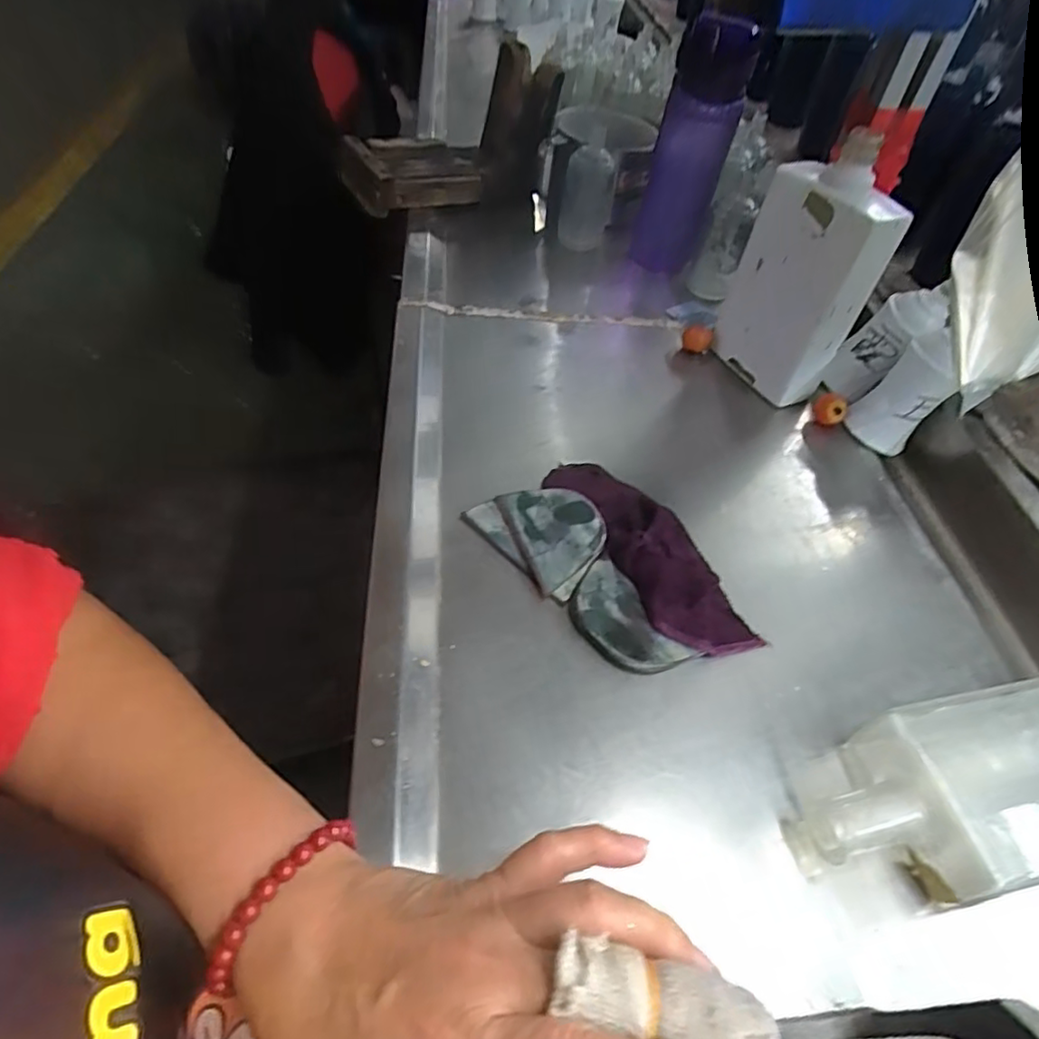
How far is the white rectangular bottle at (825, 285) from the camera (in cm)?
54.4
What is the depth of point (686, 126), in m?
0.632
